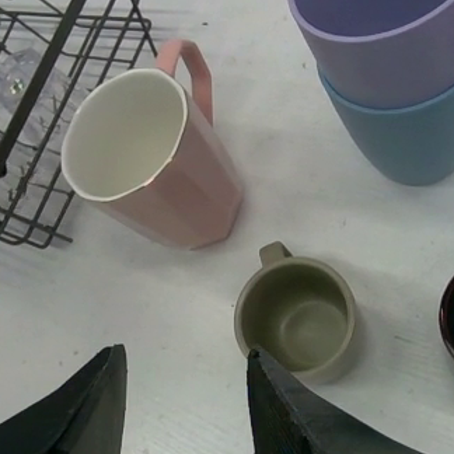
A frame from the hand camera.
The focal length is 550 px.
Input: If the pink cup at pixel (145, 156) is going to bump into the lavender tumbler by moving sideways, it has to move which way in the picture, right or left?
Output: right
Input: Does the left half of the photo contain less or more of the lavender tumbler than the right half?
Output: less
Input: If a marble started at the pale blue cup at pixel (416, 143) and rolled straight toward the right edge of the photo, would it cross the photo's centre line?
Output: no
Input: The gripper is over the pink cup at pixel (145, 156) and must go to the pale blue cup at pixel (416, 143). Which way across the image should it move, right or left?
Output: right
Input: If you rotated this photo by 180 degrees, would the lavender tumbler be the higher of the two, compared with the pale blue cup at pixel (416, 143)?
Output: no
